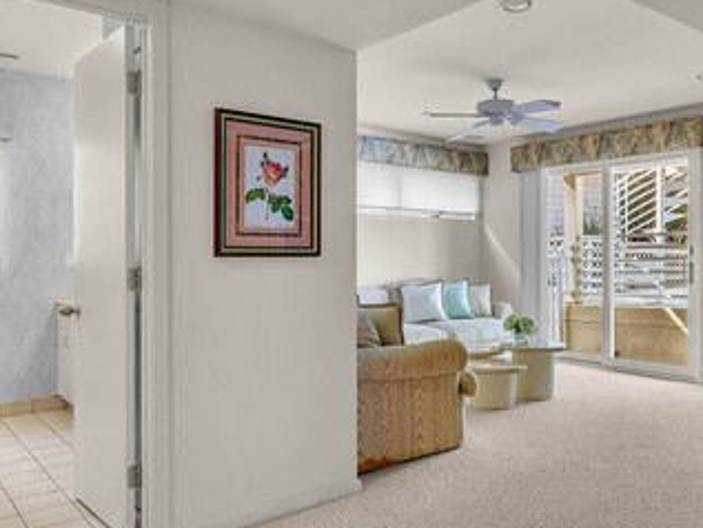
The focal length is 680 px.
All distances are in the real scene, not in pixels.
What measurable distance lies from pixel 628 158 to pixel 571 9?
123 inches

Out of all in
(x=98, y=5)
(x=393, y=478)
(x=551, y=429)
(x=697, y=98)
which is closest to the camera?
(x=98, y=5)

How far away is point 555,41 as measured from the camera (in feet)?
13.2

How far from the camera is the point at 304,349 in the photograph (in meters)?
3.07

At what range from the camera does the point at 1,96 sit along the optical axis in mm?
4761

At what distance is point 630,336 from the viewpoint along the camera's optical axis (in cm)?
639

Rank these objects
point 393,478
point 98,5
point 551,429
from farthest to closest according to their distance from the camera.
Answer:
point 551,429
point 393,478
point 98,5

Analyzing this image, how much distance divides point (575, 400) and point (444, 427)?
5.81 ft

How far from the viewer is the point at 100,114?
296cm

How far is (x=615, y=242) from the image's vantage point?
6.50 metres

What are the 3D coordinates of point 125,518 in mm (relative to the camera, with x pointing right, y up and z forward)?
(-877, -995, 2769)

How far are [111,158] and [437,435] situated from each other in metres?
2.22

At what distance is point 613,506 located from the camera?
9.71 ft

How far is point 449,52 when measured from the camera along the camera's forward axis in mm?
4356

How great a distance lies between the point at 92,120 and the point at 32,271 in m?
2.26

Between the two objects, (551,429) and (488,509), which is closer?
(488,509)

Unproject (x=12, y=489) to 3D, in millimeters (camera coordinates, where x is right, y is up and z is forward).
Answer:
(-1618, -1080, 3435)

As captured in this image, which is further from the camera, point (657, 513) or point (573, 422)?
point (573, 422)

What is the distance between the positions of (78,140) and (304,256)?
1.16 m

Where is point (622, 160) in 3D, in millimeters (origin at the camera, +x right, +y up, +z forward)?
(2609, 993, 6342)

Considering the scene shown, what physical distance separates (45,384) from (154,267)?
9.41 feet

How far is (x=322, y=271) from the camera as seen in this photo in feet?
10.2

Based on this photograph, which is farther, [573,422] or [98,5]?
[573,422]
